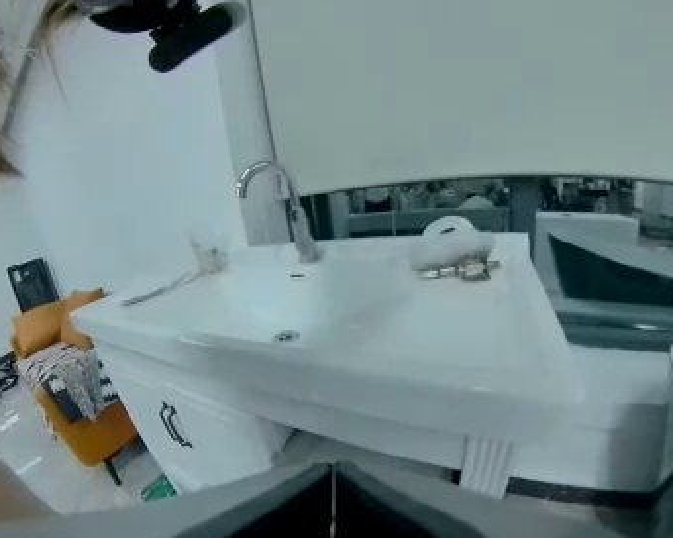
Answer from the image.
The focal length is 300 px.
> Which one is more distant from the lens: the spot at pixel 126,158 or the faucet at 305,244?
the spot at pixel 126,158
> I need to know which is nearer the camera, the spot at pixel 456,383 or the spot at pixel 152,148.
the spot at pixel 456,383
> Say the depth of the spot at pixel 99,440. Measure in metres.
0.839 meters
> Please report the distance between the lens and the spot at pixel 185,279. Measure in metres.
0.846 meters
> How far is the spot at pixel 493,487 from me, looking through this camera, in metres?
0.231 meters
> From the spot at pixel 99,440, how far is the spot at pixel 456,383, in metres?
1.319 meters
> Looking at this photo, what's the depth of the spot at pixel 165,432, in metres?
0.602 meters
